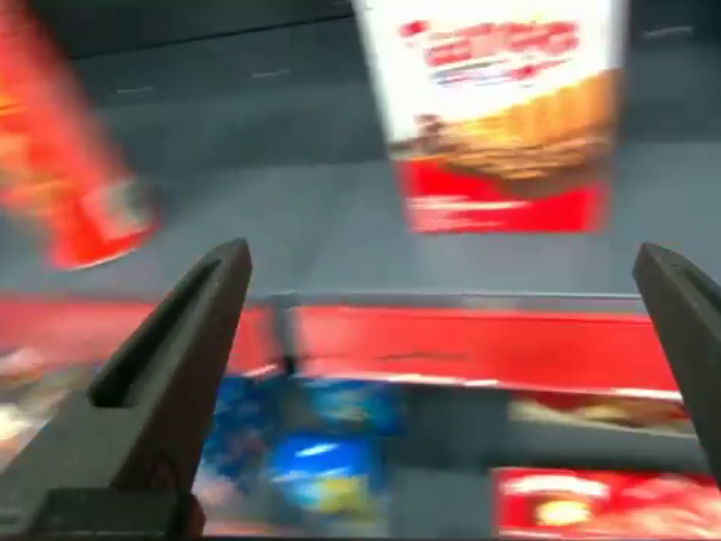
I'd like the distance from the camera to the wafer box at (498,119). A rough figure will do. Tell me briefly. Looks like 25 centimetres.
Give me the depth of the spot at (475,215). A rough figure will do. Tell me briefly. 29 centimetres, roughly.
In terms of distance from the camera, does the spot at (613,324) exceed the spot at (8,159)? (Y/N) N
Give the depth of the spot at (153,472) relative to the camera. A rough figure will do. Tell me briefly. Roughly 8 centimetres from the viewpoint.
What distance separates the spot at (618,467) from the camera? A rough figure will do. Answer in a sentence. It's 56 centimetres away.
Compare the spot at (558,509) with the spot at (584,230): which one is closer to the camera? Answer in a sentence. The spot at (584,230) sits closer.
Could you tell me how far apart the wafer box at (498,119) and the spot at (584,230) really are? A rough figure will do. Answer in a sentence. They're about 8 centimetres apart.
